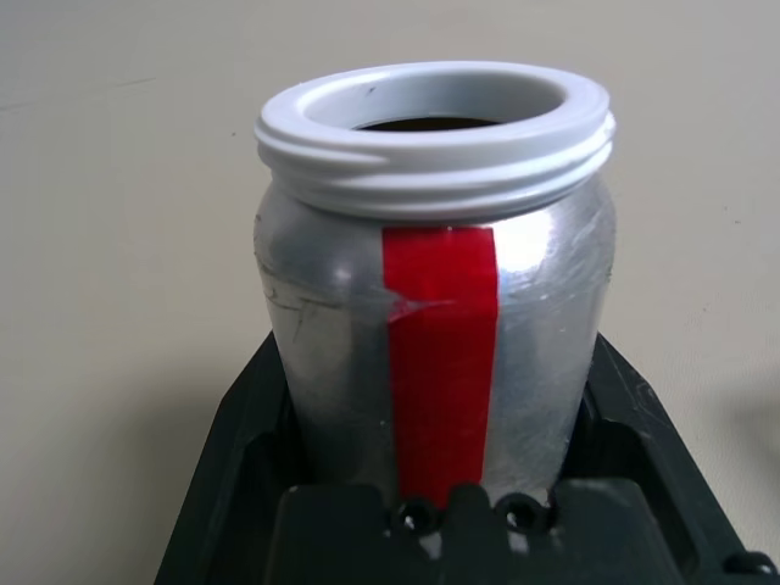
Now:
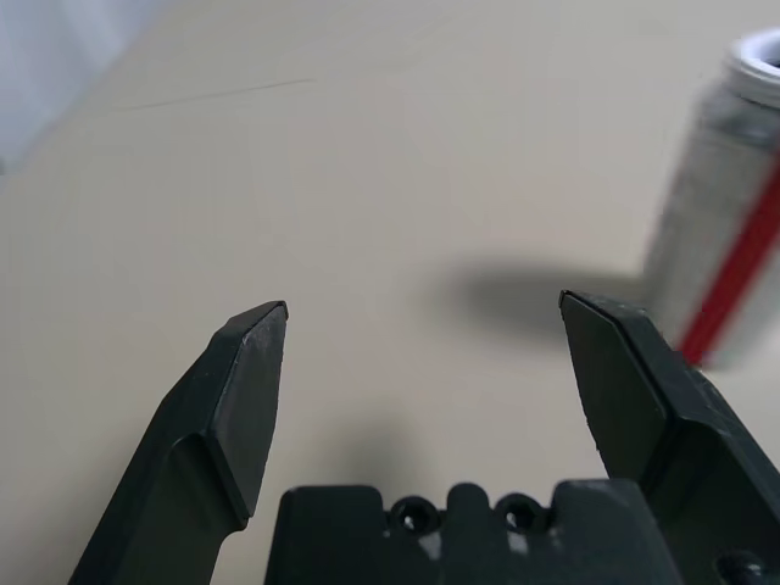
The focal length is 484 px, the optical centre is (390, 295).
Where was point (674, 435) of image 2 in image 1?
on the gripper
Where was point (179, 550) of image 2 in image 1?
on the gripper
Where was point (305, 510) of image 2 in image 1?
on the gripper
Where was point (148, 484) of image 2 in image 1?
on the gripper
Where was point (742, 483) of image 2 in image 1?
on the gripper
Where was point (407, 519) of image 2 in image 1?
on the gripper
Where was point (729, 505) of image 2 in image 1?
on the gripper
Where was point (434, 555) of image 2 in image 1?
on the gripper
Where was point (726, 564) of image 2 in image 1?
on the gripper
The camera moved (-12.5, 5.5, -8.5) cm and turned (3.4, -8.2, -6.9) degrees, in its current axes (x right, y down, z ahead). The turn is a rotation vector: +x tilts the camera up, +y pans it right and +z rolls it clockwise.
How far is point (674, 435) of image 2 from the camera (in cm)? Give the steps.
Same point in image 1: it moves with the camera, so can't triangulate
Depth: about 7.6 cm
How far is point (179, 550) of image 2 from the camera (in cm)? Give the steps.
Same point in image 1: it moves with the camera, so can't triangulate
Depth: about 7.3 cm
